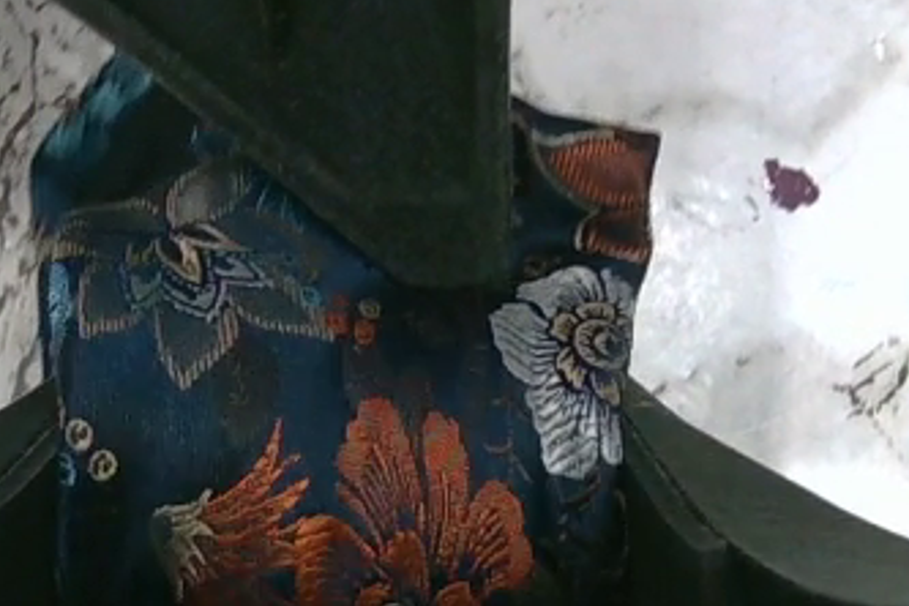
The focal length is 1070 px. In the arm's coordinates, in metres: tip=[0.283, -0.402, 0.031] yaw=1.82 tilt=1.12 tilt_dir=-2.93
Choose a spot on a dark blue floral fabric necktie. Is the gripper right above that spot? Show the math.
Dark blue floral fabric necktie: at (342, 511)
Where the gripper would land: (354, 366)
Offset right in the image ≈ -0.002 m
Offset up in the image ≈ -0.019 m
Image right, in the arm's axes = (cos(yaw), sin(yaw)) = (cos(1.82), sin(1.82)) = (-0.247, 0.969)
Image up, in the arm's axes = (-sin(yaw), cos(yaw)) = (-0.969, -0.247)
Move = offset right * image right + offset up * image up = -0.002 * (-0.247, 0.969) + (-0.019) * (-0.969, -0.247) = (0.019, 0.003) m
Target = tip + move = (0.283, -0.402) + (0.019, 0.003) = (0.302, -0.399) m
Length of the move = sqrt(0.019^2 + 0.003^2) = 0.019 m
Lined up (within 0.02 m)? 0.019 < 0.02, so yes
